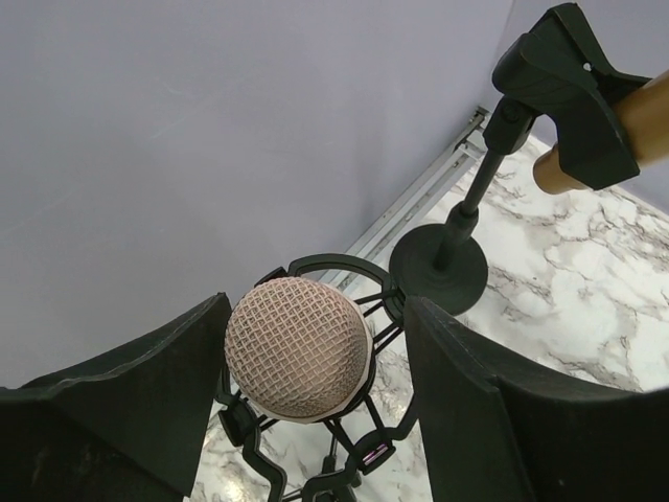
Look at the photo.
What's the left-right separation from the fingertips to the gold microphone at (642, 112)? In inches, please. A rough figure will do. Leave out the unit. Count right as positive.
+5
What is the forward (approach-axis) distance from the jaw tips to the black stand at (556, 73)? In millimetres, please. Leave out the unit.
91
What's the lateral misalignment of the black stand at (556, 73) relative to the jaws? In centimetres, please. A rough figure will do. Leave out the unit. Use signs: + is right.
+10
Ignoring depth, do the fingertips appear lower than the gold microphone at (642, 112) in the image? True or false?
True.
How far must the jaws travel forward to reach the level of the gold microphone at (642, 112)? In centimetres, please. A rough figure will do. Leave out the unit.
7
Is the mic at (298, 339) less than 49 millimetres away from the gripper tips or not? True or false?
True.
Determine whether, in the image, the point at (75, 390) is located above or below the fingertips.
Below.
